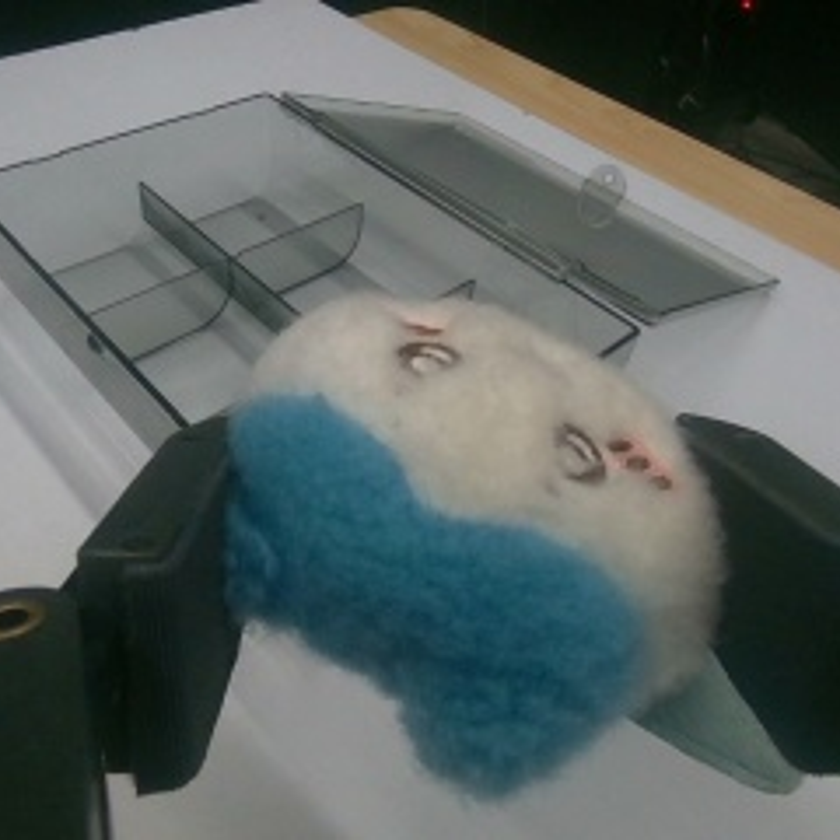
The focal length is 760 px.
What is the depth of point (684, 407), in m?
0.267
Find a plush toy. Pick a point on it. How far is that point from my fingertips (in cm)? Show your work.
Where the fingertips would meet: pixel (437, 464), depth ≈ 11.2 cm
Plush toy: pixel (474, 523), depth ≈ 6.5 cm
Forward = object depth − fingertip depth = 6.5 − 11.2 = -4.7 cm
Right of the fingertips ≈ -0.1 cm
Down from the fingertips ≈ 0.2 cm
Distance = √(forward² + right² + down²) = √((-4.7)² + (-0.1)² + 0.2²) = 4.7 cm
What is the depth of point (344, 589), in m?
0.066
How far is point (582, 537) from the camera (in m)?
0.066
